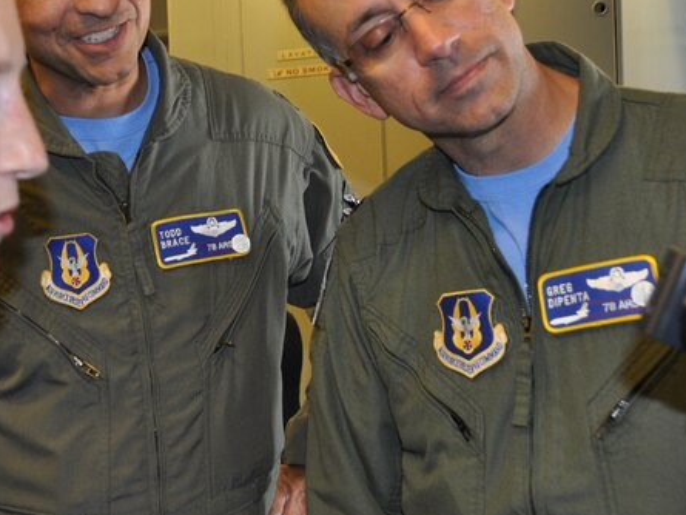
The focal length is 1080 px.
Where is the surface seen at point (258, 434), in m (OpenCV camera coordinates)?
(-0.15, 0.32, 1.96)

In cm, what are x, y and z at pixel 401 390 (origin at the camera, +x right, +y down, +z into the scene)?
(9, 20, 164)

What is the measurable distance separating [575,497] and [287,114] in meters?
0.98

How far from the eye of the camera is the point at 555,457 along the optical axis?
4.93ft

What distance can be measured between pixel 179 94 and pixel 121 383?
539 millimetres

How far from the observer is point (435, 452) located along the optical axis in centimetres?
159

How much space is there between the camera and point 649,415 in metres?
1.49

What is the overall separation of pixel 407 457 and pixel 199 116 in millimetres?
751

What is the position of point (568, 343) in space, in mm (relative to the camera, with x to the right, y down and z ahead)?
(307, 117, 1532)

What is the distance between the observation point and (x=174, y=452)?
6.01ft

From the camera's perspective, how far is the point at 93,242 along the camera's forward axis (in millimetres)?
1833

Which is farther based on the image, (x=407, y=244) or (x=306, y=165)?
(x=306, y=165)

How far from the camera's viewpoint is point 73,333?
1800mm

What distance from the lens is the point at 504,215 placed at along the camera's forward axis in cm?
168

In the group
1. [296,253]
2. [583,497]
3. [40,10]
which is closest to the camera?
[583,497]

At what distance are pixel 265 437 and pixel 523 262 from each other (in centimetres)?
62

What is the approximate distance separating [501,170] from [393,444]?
46cm

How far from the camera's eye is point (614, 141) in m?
1.59

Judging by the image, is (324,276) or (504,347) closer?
(504,347)

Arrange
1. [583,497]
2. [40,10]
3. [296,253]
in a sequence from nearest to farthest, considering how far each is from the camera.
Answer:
[583,497] < [40,10] < [296,253]

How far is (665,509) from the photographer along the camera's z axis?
4.81 feet

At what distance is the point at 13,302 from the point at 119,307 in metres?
0.18
